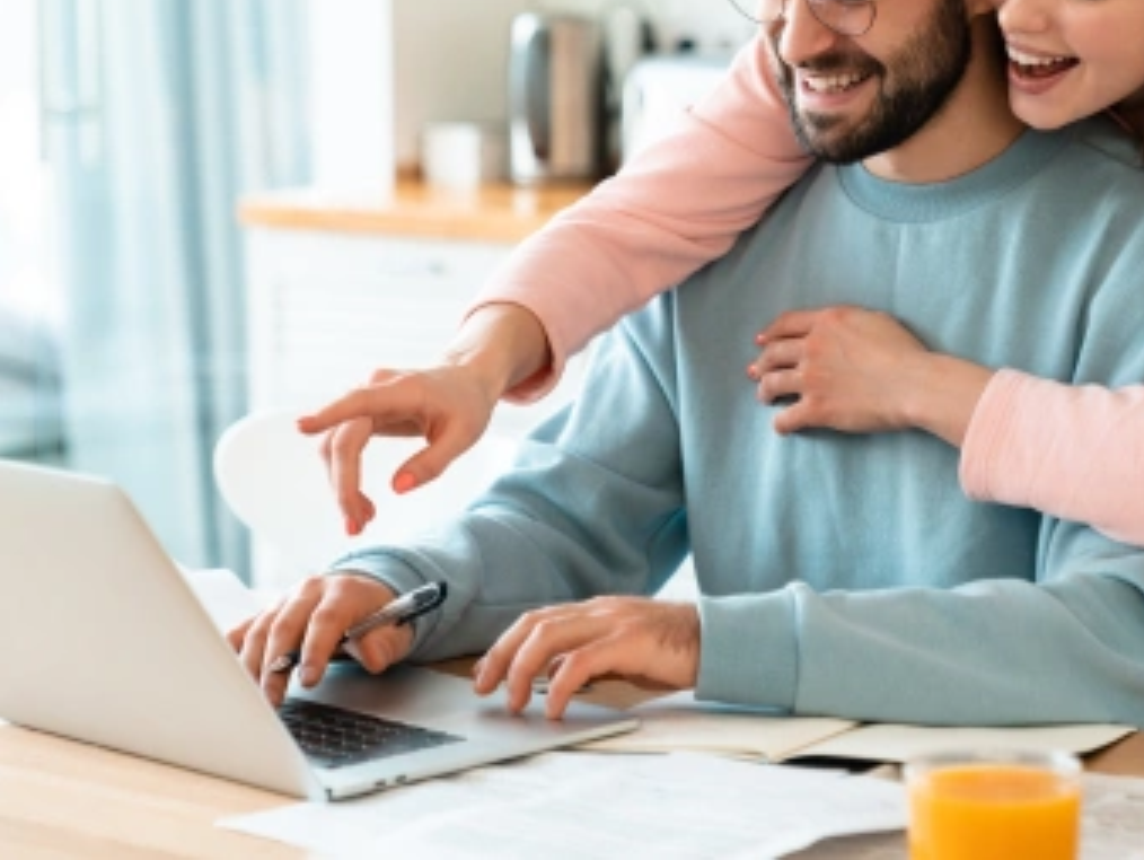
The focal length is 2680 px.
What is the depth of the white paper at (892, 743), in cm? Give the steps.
Opposite edges: (636, 716), (1112, 743)
True size: about 24.8 cm
Apparent size = sqrt((1112 - 636)^2 + (743 - 716)^2) = 477 px
Depth = focal length * true size / apparent size = 2680 * 24.8 / 477 = 139.3 cm
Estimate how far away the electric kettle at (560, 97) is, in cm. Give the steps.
Opposite edges: (553, 12), (549, 181)
True size: about 23.4 cm
Apparent size = sqrt((553 - 549)^2 + (181 - 12)^2) = 169 px
Depth = focal length * true size / apparent size = 2680 * 23.4 / 169 = 371.1 cm
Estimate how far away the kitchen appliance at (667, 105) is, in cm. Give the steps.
Opposite edges: (726, 55), (624, 161)
True size: about 19.3 cm
Apparent size = sqrt((726 - 624)^2 + (161 - 55)^2) = 147 px
Depth = focal length * true size / apparent size = 2680 * 19.3 / 147 = 351.9 cm
